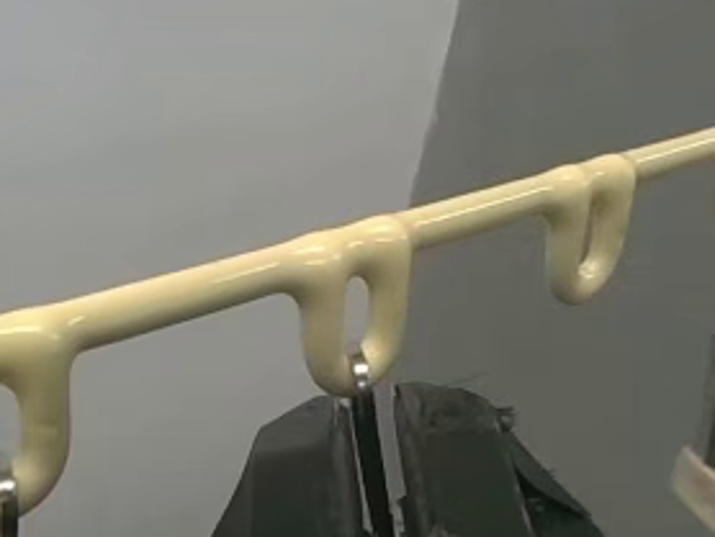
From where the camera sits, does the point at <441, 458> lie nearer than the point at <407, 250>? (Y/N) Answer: Y.
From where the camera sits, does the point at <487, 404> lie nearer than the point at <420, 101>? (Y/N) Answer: Y.
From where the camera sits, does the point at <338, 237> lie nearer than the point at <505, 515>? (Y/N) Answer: N.
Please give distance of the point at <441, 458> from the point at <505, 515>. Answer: The Euclidean distance from the point at <441, 458> to the point at <505, 515> measures 0.4 inches.
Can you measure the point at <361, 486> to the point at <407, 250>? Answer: The distance of the point at <361, 486> from the point at <407, 250> is about 1.2 inches.
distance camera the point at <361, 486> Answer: The point at <361, 486> is at a depth of 3.3 inches.
